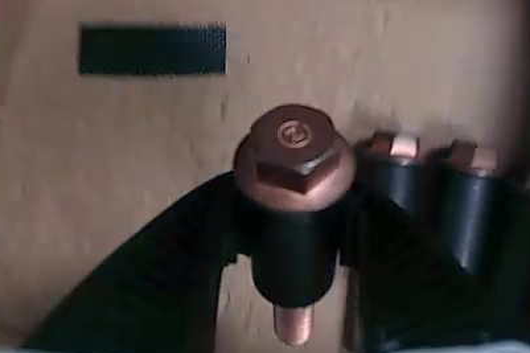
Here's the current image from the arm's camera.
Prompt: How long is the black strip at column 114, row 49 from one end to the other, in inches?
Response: 2.0 in

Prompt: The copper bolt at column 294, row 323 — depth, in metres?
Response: 0.141 m

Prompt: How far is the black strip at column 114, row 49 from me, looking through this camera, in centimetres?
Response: 21.5 cm

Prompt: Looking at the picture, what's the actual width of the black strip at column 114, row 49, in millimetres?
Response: 18 mm

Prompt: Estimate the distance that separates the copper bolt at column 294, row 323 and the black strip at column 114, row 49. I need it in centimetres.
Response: 12.3 cm

